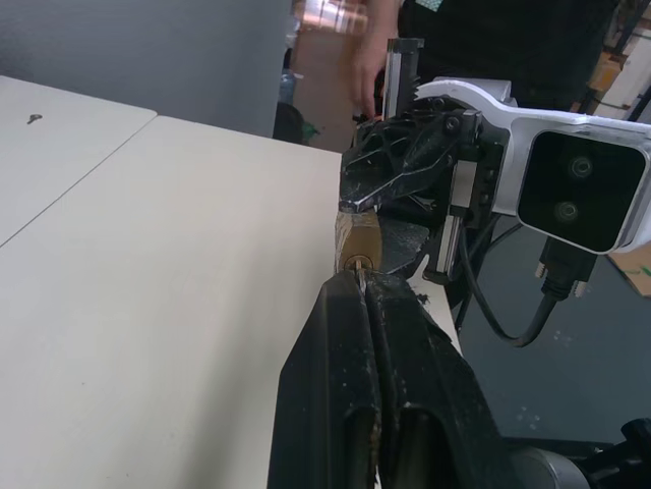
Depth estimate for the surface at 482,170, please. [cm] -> 15.9 centimeters.
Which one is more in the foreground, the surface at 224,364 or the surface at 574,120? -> The surface at 574,120.
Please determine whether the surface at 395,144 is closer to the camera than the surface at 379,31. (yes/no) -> Yes.
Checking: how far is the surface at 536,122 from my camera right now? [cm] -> 14.7 centimeters.
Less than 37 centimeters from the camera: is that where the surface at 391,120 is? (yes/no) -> Yes.
